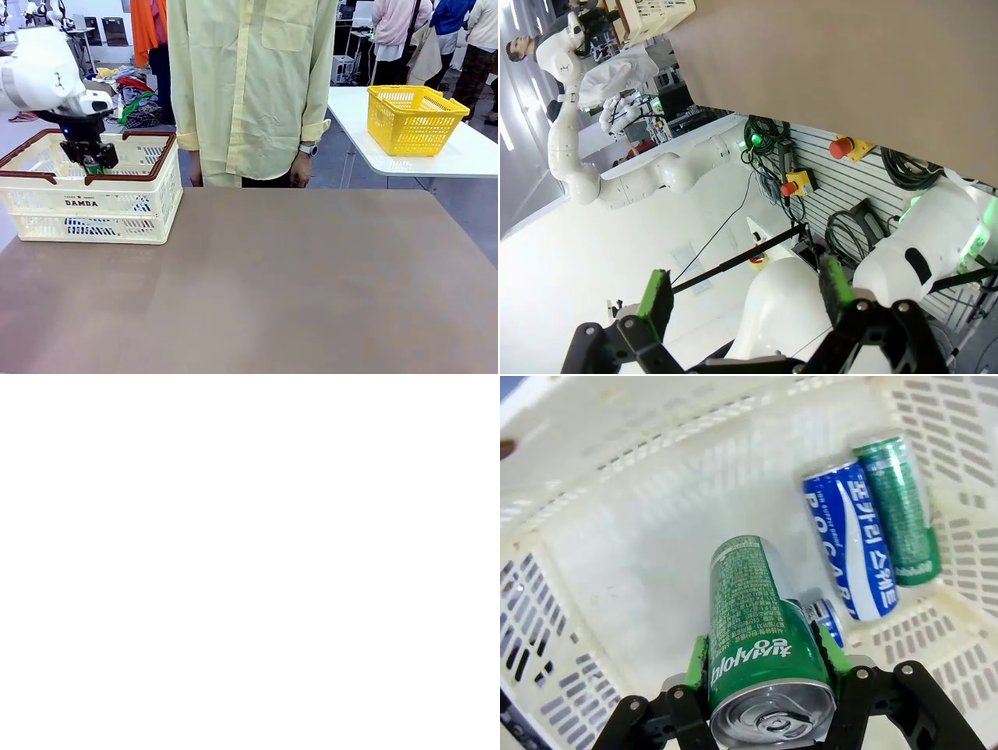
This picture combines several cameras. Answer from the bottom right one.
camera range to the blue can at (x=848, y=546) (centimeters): 22.2
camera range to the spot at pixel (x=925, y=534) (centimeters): 22.1
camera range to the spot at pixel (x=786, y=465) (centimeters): 24.8
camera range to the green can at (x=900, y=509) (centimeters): 21.9
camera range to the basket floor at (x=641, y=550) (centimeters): 26.6
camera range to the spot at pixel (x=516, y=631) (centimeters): 18.8
